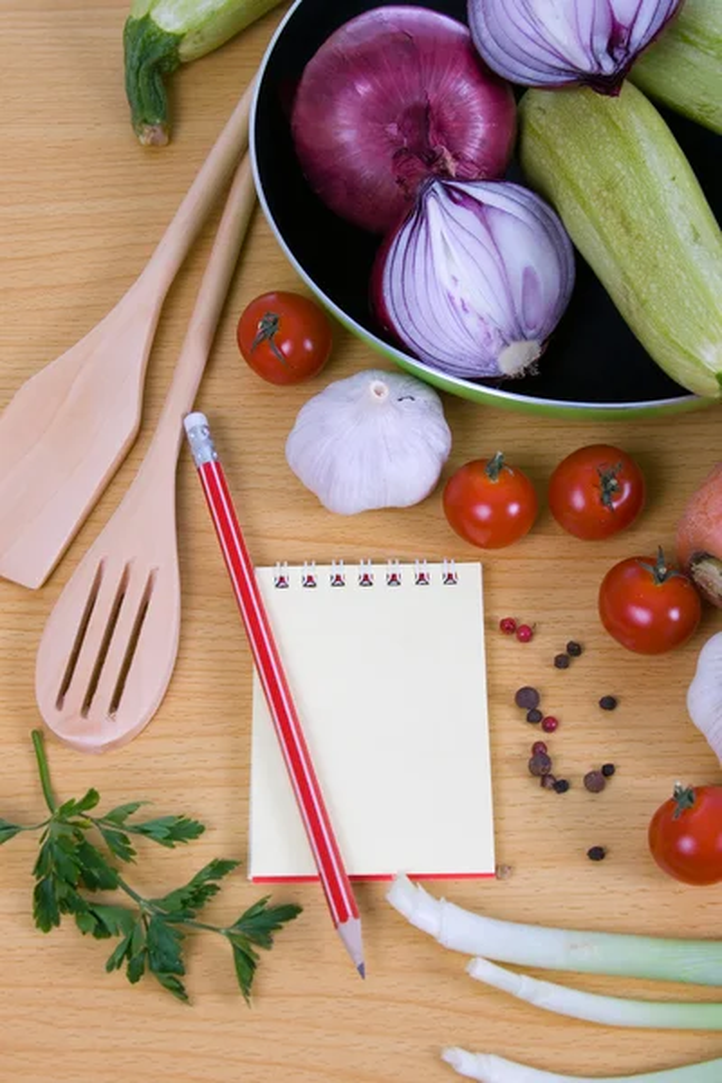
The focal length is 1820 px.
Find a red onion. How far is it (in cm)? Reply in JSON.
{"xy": [398, 114], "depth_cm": 57.5}
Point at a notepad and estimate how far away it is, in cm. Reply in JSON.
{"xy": [379, 719], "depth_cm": 59.0}
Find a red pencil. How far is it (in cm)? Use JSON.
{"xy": [277, 690], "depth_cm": 58.0}
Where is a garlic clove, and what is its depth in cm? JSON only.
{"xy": [370, 443], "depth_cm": 58.7}
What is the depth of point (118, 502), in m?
0.622
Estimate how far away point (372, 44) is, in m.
0.574
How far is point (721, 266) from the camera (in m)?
0.550
